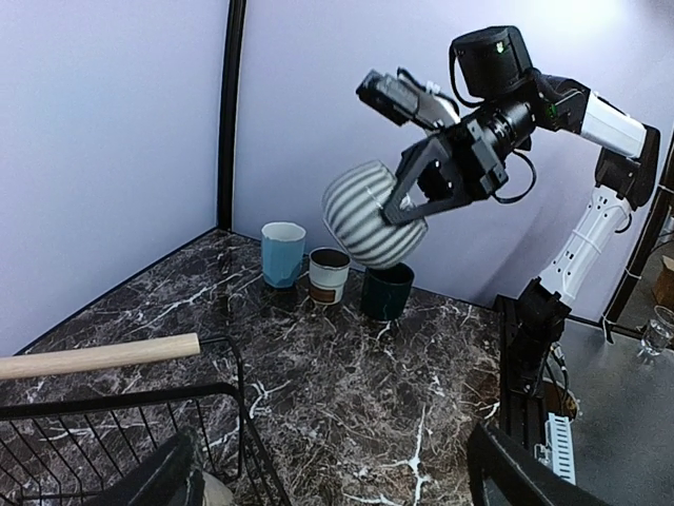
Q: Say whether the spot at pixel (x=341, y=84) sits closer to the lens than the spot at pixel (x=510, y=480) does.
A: No.
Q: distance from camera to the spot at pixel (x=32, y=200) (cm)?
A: Approximately 42.7 cm.
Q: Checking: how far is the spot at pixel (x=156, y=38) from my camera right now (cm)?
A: Approximately 55.6 cm.
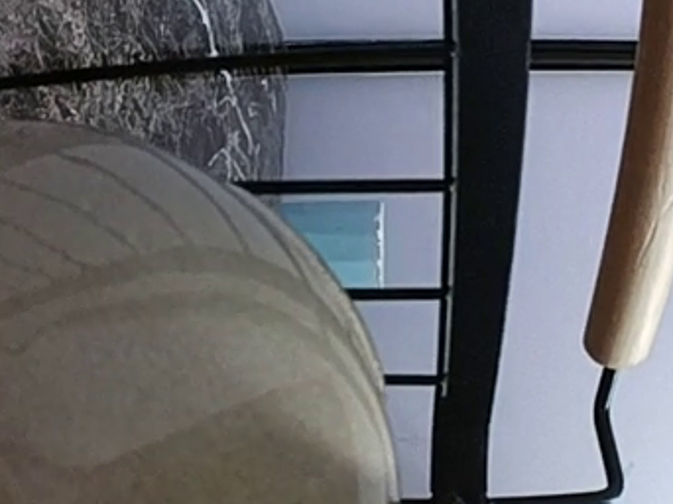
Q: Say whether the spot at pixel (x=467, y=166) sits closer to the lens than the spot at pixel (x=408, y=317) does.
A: Yes.
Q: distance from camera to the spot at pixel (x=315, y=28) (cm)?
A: Approximately 76.9 cm.
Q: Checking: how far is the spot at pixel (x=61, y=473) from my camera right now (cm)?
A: Approximately 6.9 cm.
